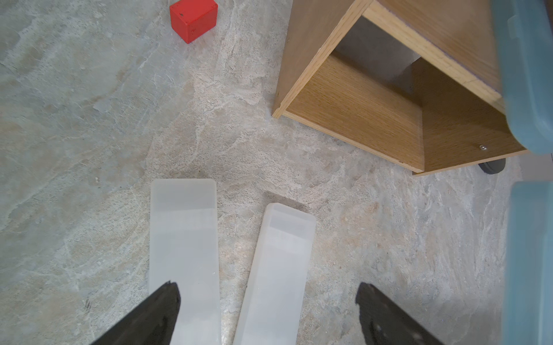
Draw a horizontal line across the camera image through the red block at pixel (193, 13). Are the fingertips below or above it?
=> The fingertips appear below the red block at pixel (193, 13) in the camera image.
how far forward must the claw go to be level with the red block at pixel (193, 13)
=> 9.5 inches.
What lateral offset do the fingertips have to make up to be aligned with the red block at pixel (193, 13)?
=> Just about 3.7 inches to the left.
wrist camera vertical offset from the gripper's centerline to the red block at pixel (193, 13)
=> Offset is 6.0 inches up.
